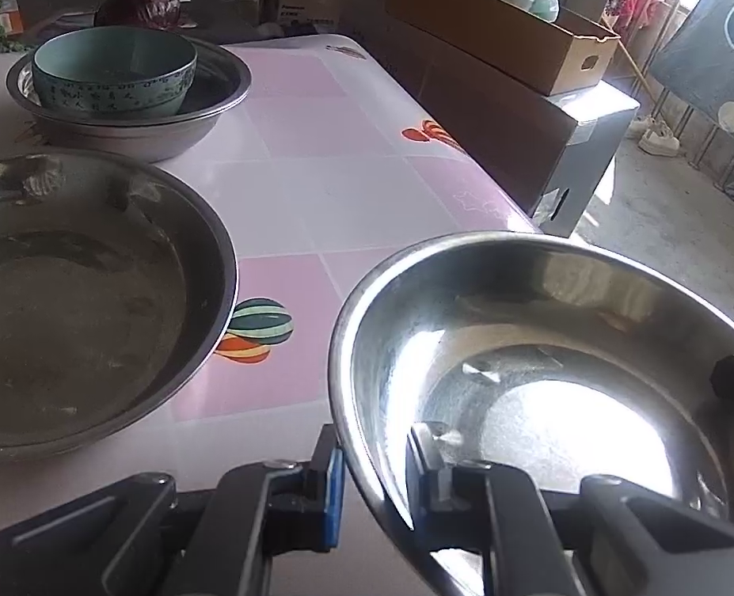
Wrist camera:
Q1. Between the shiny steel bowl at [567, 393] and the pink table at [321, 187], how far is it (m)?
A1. approx 0.236 m

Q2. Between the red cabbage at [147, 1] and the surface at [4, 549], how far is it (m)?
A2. approx 0.638 m

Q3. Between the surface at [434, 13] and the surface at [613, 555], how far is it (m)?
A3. approx 1.097 m

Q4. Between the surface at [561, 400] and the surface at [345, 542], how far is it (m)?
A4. approx 0.097 m

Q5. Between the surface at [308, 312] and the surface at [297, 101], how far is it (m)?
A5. approx 0.247 m

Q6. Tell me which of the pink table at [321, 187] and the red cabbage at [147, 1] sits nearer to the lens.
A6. That would be the pink table.

